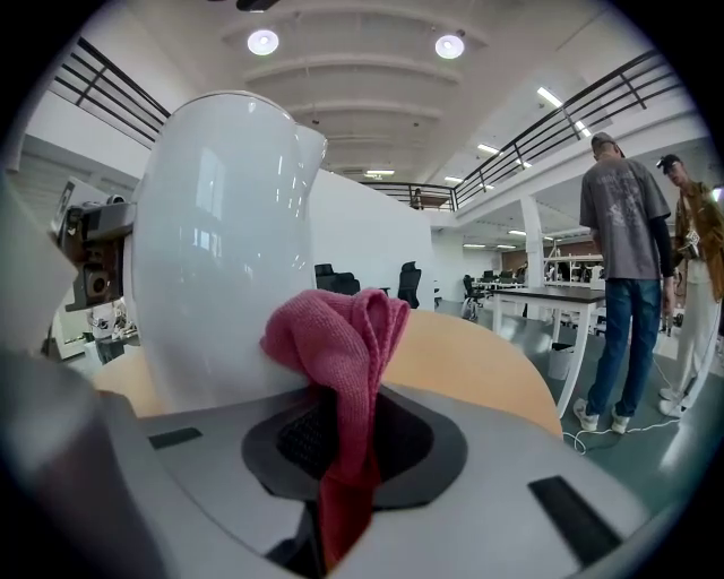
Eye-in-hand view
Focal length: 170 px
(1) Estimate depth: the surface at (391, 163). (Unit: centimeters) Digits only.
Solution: 627
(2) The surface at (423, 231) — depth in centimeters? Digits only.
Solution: 301
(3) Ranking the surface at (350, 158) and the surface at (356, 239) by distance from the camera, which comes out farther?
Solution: surface at (350, 158)
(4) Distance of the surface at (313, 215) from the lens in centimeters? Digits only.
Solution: 285
